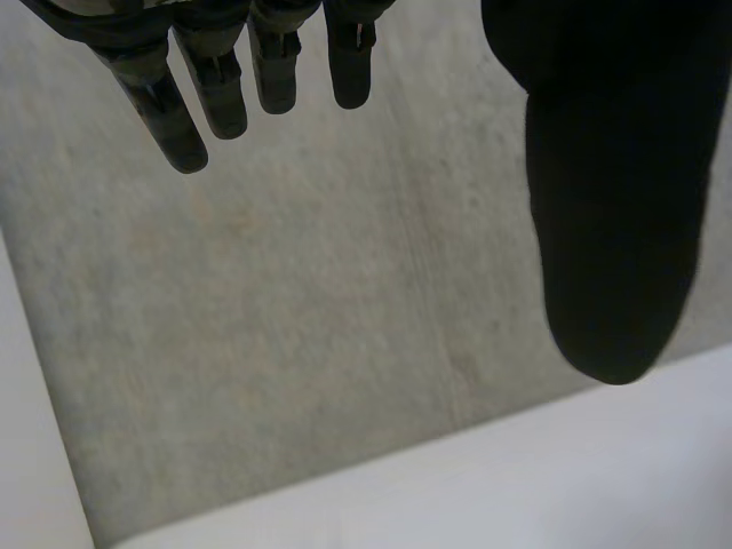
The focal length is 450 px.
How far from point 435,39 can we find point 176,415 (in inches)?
27.48

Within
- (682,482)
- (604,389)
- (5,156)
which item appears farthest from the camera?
(604,389)

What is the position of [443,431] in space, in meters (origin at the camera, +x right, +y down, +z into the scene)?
(0.122, 0.246, 0.718)

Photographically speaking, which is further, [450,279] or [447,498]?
[450,279]

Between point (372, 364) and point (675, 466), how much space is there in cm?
40.5

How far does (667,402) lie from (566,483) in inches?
10.01

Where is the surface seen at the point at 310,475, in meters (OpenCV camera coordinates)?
(-0.087, 0.304, 0.689)

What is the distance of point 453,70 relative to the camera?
0.708 metres

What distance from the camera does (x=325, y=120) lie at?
0.682m

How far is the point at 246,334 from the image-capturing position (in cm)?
67.1

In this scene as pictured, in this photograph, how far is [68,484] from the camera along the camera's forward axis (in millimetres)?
610

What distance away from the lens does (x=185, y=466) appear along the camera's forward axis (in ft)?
2.173

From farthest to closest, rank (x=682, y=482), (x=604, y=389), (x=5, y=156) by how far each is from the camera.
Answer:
(x=604, y=389)
(x=5, y=156)
(x=682, y=482)

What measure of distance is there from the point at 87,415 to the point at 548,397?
711 millimetres

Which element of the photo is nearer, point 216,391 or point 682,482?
point 682,482

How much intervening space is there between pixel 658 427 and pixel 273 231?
1.990 ft

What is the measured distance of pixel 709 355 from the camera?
772 mm

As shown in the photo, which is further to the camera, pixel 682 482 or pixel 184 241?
pixel 184 241

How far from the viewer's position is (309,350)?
2.250 ft

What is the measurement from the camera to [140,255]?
2.121 feet

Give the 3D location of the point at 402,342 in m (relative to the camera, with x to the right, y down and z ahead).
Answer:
(0.055, 0.101, 0.706)

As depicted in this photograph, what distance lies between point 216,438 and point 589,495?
0.503 metres

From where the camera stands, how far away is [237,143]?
26.11 inches
